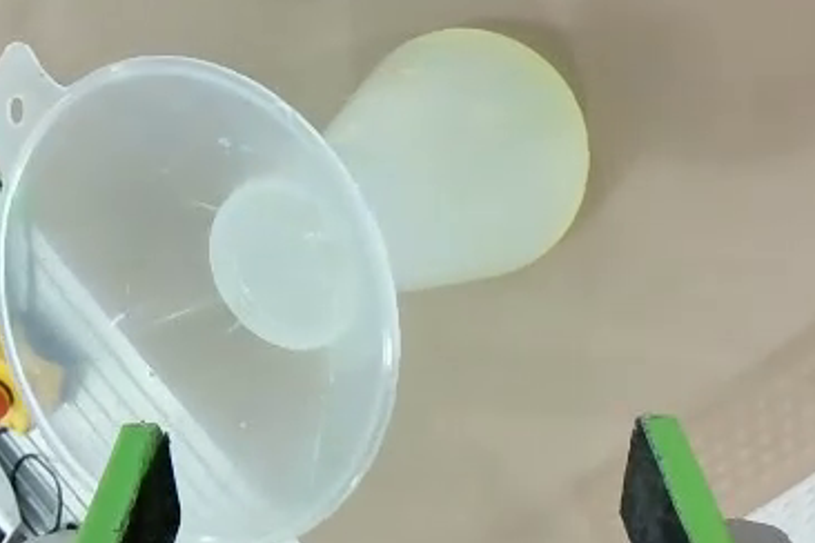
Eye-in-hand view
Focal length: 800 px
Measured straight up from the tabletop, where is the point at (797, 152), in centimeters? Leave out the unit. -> 0.0
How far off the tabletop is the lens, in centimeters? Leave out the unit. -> 33.0
